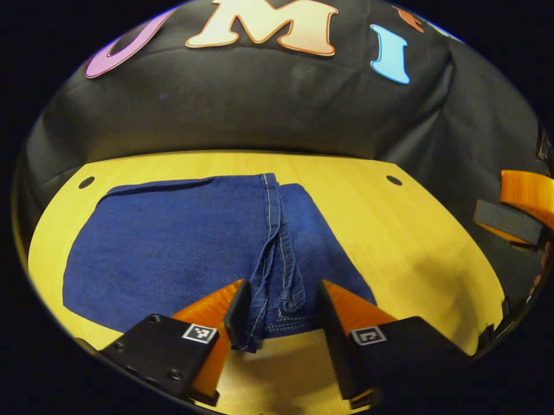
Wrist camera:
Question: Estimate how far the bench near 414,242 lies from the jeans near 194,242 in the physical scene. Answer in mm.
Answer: They're about 332 millimeters apart.

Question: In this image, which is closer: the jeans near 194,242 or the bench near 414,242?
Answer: The jeans.

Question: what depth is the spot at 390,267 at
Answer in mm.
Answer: Depth: 205 millimeters.

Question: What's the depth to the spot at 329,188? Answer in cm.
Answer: 33.5 centimeters from the camera.

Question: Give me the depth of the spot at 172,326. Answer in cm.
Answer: About 6.5 centimeters.

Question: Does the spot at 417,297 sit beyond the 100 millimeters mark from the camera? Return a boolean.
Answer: True

